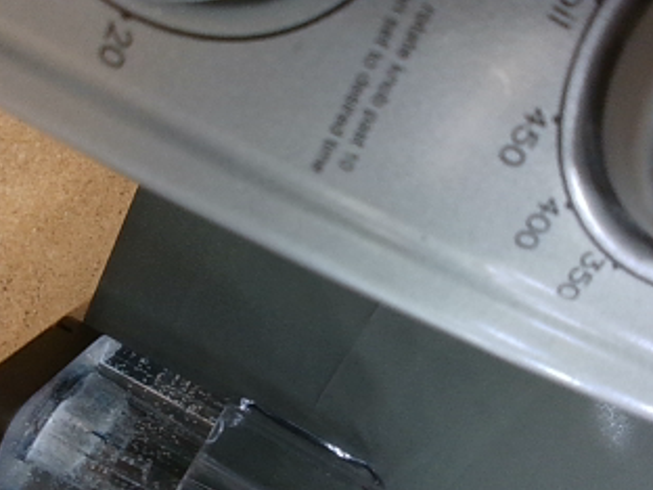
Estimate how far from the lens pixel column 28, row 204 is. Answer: 327 millimetres.
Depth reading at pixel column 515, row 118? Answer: 64 millimetres.
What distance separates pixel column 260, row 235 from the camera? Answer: 72 millimetres.
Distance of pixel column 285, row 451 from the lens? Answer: 497 millimetres.
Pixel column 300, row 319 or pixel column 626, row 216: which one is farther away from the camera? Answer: Pixel column 300, row 319.
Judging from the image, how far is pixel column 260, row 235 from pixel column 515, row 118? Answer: 30 millimetres.
